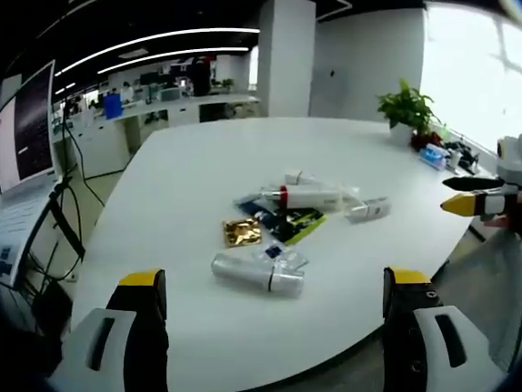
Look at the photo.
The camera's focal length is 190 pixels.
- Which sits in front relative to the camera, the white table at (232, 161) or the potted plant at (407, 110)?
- the white table
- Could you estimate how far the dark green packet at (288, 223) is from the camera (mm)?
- approx. 344 millimeters
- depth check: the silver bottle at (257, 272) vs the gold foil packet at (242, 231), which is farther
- the gold foil packet
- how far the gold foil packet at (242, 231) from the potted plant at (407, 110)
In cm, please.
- approx. 101.0 centimeters
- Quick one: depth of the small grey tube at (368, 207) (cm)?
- approx. 34.9 centimeters
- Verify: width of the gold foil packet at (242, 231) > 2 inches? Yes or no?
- yes
